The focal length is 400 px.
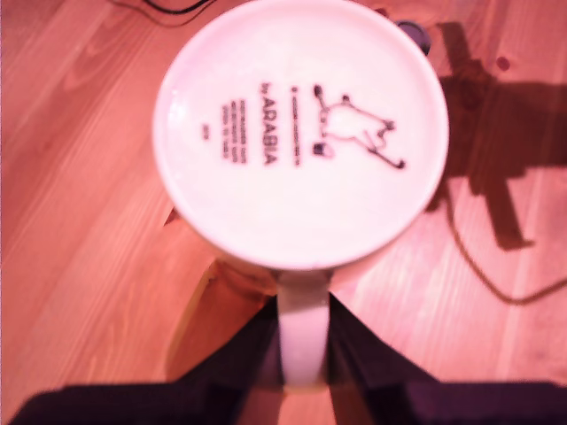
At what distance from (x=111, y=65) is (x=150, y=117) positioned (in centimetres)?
6.5

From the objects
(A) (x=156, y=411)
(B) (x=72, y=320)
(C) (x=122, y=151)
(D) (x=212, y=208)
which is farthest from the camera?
(C) (x=122, y=151)

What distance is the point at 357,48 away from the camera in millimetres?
102

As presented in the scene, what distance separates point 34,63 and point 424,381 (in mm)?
397

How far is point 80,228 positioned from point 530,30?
393 millimetres

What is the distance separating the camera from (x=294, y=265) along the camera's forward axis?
0.295 feet

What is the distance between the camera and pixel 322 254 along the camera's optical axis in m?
0.091

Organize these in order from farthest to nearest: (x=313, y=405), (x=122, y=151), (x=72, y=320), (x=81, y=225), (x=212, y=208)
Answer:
(x=122, y=151) > (x=81, y=225) > (x=72, y=320) > (x=313, y=405) > (x=212, y=208)

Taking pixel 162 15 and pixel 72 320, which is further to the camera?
pixel 162 15

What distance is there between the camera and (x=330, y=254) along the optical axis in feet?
0.297

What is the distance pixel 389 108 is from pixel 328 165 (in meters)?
0.021

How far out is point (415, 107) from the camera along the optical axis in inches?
3.88

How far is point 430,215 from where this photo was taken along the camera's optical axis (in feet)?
0.927

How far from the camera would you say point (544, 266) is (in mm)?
267

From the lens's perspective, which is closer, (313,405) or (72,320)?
(313,405)

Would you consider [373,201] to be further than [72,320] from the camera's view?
No

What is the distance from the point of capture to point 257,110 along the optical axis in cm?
9.9

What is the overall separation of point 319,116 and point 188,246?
0.202 m

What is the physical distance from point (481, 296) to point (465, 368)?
0.156ft

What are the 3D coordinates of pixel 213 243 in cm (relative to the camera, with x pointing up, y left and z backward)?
(-0.5, 1.8, -9.1)

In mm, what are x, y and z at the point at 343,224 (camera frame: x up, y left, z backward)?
(-1, -12, -93)

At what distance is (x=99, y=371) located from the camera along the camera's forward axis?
25.2 centimetres

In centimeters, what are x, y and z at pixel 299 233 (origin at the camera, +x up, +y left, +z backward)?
(-0.3, -0.1, -9.2)
